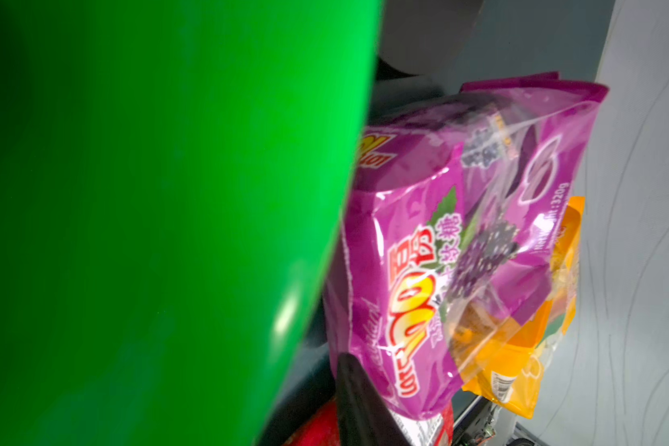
What is the projected distance from the fingertips to the purple bag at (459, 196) along the approach direction, in centimetres? A rough figure will do.
=> It's 3 cm.
Determine the lateral and vertical displacement of the end effector required to align it with the purple bag in the gripper frame. Use centimetres. A rough figure will do.
=> Go 6 cm right and 5 cm up.
